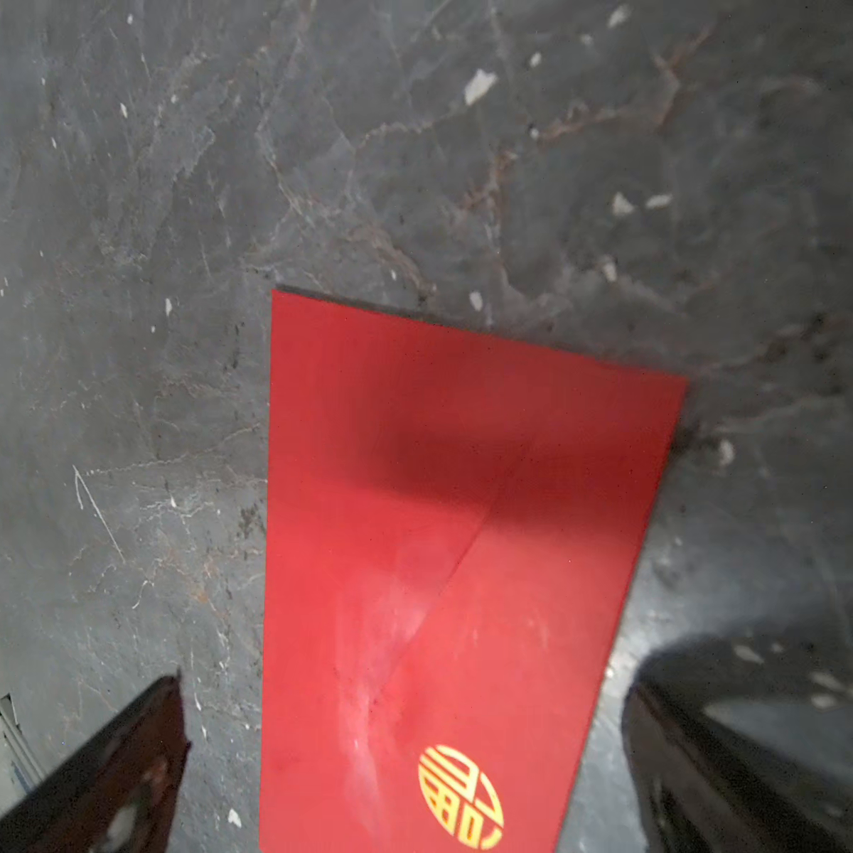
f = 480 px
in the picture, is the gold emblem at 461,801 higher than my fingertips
no

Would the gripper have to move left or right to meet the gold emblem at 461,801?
right

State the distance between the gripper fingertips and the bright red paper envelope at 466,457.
roughly 5 cm

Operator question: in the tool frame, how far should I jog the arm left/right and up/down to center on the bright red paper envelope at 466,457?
right by 2 cm, up by 3 cm

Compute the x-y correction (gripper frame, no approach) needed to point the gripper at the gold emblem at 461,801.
right by 2 cm, down by 5 cm

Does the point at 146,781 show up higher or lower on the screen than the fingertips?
lower

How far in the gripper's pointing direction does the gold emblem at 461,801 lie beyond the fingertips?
roughly 1 cm

